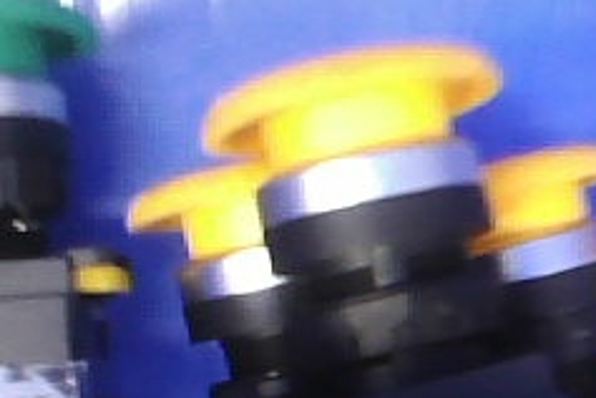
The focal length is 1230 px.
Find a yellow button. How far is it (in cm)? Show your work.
Position in the image: (380, 96)
Endpoints: (206, 135), (498, 72)
Span in pixels = sqrt((498 - 206)^2 + (135 - 72)^2) = 299 px
Real span ≈ 3.7 cm
Depth = focal length * real span / span in pixels = 1230 * 3.7 / 299 = 15.2 cm
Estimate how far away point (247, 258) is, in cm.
16.8
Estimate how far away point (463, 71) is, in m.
0.15
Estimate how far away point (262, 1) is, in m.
0.20
